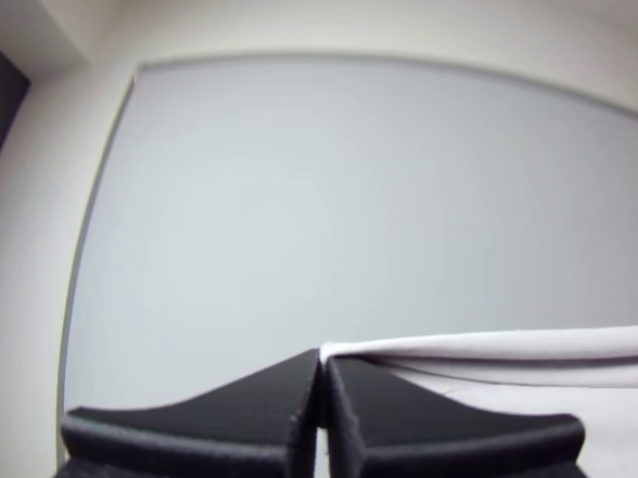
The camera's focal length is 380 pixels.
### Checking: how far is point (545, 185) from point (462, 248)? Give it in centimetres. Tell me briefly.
The straight-line distance between point (545, 185) and point (462, 248) is 26.6 cm.

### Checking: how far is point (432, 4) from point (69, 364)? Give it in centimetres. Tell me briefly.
The straight-line distance between point (432, 4) and point (69, 364) is 138.4 cm.

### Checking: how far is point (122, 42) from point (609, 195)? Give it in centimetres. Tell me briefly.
The straight-line distance between point (122, 42) and point (609, 195) is 152.1 cm.

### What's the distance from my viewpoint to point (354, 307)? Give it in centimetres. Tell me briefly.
The camera is separated from point (354, 307) by 69.1 cm.

